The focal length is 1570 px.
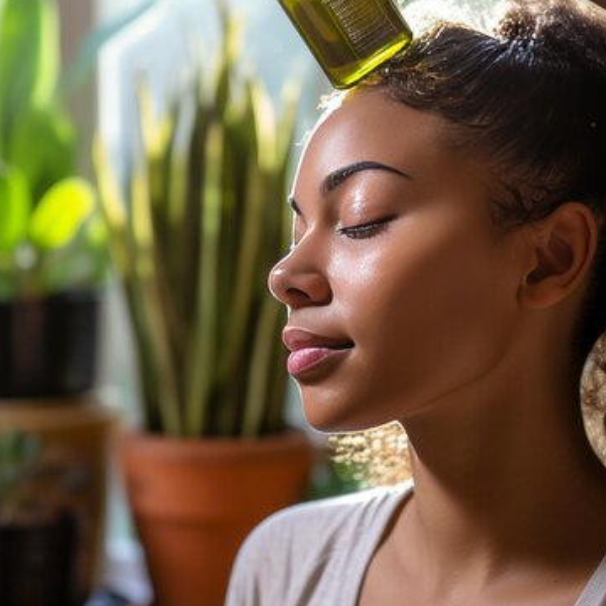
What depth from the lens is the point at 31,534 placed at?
228cm

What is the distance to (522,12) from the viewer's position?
1.30 m

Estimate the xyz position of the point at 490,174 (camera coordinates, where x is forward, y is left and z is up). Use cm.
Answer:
(121, -14, 10)

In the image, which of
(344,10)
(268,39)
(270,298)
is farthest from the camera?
(268,39)

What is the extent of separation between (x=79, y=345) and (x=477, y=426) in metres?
1.30

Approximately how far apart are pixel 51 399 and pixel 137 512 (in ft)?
0.77

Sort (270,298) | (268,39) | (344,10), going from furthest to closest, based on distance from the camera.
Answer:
(268,39) > (270,298) > (344,10)

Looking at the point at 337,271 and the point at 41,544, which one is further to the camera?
the point at 41,544

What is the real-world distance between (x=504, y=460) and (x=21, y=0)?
1420mm

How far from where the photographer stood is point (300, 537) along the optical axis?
1437mm

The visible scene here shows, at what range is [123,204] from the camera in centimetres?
240

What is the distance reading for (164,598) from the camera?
235 cm

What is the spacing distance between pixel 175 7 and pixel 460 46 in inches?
59.3

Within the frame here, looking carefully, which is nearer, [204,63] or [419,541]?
[419,541]

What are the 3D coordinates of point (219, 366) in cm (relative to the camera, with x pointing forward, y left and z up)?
(227, 12, -9)

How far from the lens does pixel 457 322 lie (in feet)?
3.92

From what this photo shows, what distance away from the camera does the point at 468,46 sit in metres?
1.24

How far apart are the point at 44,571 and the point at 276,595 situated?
0.97 metres

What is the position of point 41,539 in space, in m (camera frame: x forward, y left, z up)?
(2.29, 0.38, -0.34)

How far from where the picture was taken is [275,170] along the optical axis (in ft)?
7.42

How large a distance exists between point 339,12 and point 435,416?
321mm

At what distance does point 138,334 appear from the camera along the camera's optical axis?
2.30m

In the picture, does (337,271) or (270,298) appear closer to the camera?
(337,271)
